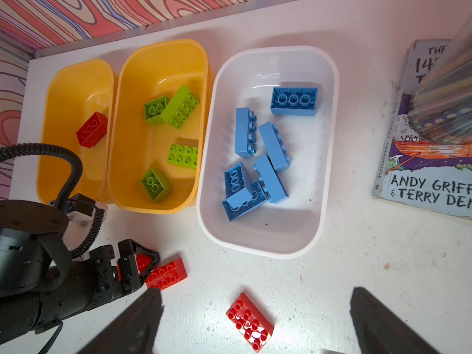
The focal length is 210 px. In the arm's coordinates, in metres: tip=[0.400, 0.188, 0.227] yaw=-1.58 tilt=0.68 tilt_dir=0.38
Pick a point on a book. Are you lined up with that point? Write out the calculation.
Book: at (454, 177)
Going straight down, the gripper lands at: (289, 249)
Gap right in the image: about 0.183 m
Gap up in the image: about 0.077 m
Image right, in the arm's axes = (cos(yaw), sin(yaw)) = (cos(-1.58), sin(-1.58)) = (-0.009, -1.000)
Image up, in the arm's axes = (-sin(yaw), cos(yaw)) = (1.000, -0.009)
Move = gap right * image right + gap up * image up = 0.183 * (-0.009, -1.000) + 0.077 * (1.000, -0.009) = (0.075, -0.184) m
Target = tip + move = (0.400, 0.188) + (0.075, -0.184) = (0.475, 0.004) m
Distance to move = sqrt(0.075^2 + (-0.184)^2) = 0.199 m
Lined up (within 0.02 m)? 0.199 >= 0.02, so no
